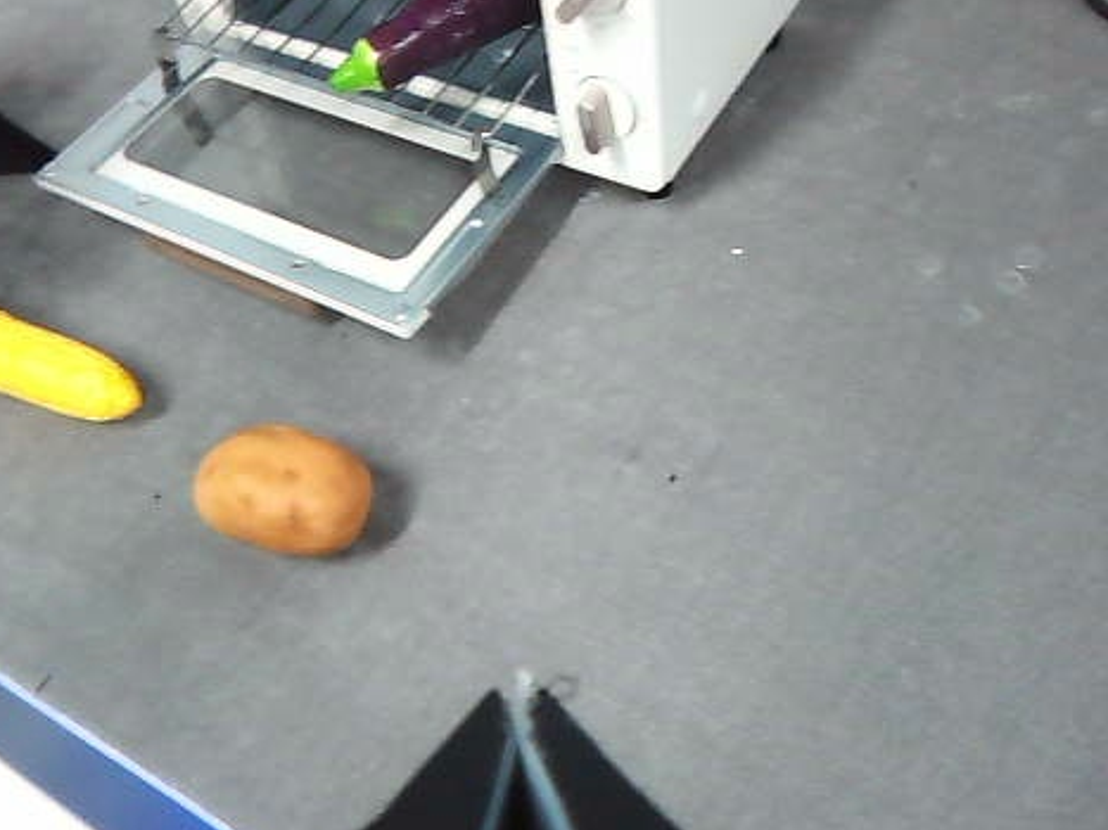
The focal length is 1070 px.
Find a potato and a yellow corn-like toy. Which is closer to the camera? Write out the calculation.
Potato: at (283, 489), depth ≈ 50.9 cm
Yellow corn-like toy: at (41, 364), depth ≈ 59.5 cm
Compare the depths: 50.9 < 59.5
Closer to the camera: potato
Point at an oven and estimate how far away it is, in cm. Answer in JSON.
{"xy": [693, 41], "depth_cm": 56.0}
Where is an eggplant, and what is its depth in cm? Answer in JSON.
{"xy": [444, 10], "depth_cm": 58.2}
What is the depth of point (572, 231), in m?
0.64
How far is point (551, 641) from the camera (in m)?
0.51
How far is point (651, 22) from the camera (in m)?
0.52
